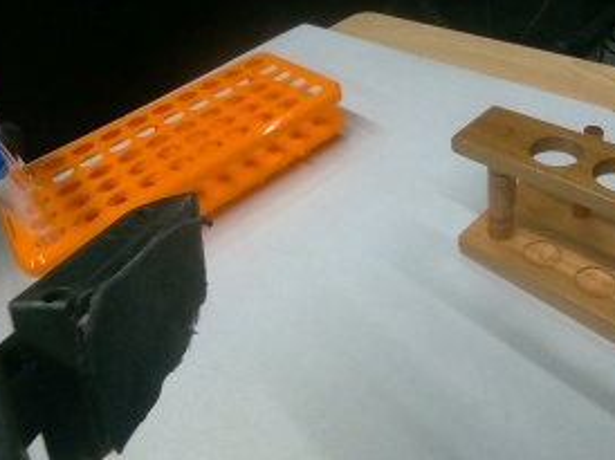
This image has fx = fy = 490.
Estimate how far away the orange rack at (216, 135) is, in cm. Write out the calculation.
Physical size ≈ 24.1 cm
Edges: (10, 243), (333, 81)
Size in the image = √((333 - 10)² + (243 - 81)²) = 361 px
Distance from the camera = focal length · physical size / size in the image = 490 · 24.1 / 361 = 32.7 cm
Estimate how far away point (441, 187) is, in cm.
34.1
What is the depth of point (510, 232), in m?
0.272
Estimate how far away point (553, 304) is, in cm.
25.2
